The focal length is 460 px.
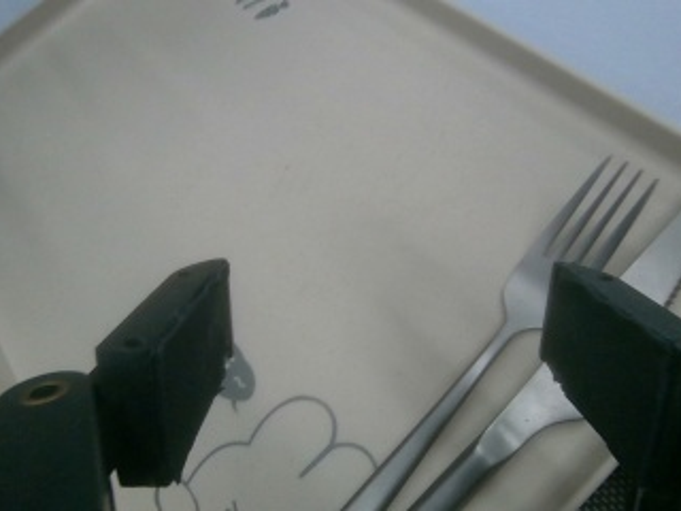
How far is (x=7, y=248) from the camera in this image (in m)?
0.231

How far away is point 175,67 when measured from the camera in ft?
0.822

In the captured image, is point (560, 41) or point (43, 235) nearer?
point (560, 41)

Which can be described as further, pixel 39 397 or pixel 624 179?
pixel 624 179

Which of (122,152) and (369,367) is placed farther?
(122,152)

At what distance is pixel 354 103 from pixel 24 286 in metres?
0.178

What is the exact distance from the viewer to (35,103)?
265 mm

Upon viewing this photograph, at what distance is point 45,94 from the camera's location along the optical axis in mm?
266

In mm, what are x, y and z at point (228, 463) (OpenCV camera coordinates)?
(-41, 76, 169)

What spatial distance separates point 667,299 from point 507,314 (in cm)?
5.2

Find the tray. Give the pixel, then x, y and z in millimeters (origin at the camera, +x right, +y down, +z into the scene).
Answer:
(213, 160), at (-61, -45, 222)

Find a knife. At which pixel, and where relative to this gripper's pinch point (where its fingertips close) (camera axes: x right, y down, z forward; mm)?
[679,241], offset (108, -11, 46)

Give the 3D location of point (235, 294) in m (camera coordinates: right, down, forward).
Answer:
(-0.044, 0.016, 0.193)

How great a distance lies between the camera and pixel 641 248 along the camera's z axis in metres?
0.164

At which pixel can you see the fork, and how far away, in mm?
(533, 288), 167 mm

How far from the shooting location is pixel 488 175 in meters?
0.187

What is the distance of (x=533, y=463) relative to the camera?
0.479 ft

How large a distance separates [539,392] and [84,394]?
136 mm

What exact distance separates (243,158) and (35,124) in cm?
13.5

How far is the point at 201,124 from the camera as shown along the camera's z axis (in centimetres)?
23.2
